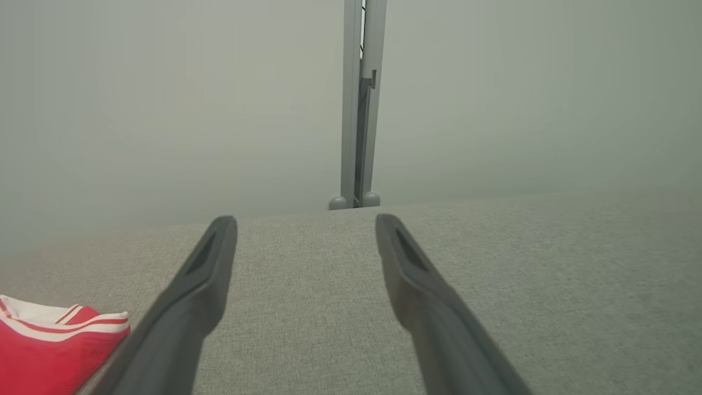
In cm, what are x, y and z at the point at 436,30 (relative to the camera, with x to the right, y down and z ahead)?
(15.7, -31.0, 66.2)

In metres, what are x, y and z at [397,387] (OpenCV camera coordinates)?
(0.032, 0.130, 0.240)

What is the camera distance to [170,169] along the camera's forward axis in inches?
26.44

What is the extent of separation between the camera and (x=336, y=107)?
27.05 inches

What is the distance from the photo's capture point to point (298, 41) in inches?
24.21

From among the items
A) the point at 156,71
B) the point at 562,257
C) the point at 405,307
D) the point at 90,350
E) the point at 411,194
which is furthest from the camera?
the point at 411,194

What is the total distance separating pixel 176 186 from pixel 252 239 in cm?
38.1

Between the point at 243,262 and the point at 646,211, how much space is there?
524 mm

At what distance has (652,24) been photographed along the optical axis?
72.6cm

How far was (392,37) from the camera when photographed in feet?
2.149

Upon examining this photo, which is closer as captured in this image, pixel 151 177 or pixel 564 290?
pixel 564 290

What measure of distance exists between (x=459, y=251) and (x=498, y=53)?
49.2 centimetres

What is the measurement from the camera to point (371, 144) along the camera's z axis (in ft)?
2.463

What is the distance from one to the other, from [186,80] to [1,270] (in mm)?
404

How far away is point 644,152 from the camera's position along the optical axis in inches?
34.20

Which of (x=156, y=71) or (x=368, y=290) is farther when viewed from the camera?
(x=156, y=71)

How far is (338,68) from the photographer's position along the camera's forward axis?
65.5 centimetres

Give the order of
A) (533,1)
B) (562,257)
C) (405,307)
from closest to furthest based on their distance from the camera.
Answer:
(405,307), (562,257), (533,1)

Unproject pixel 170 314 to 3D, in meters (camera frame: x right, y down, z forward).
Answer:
(-0.036, 0.023, 0.066)

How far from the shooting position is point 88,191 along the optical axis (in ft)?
2.148

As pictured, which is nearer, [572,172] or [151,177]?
[151,177]

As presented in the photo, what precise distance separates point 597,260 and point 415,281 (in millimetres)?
383

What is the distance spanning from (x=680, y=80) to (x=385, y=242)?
3.348 ft
